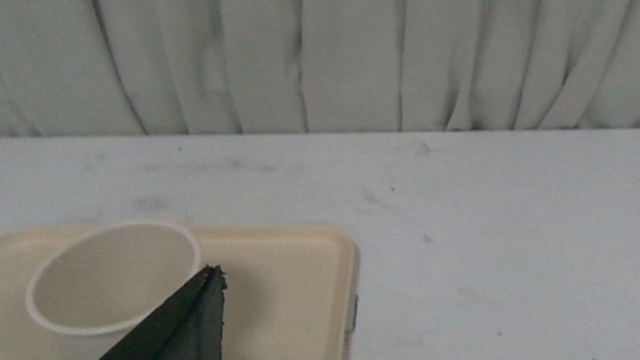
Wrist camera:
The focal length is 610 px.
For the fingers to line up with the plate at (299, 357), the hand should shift 3in to the left.
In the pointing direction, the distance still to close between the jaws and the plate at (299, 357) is 8in.
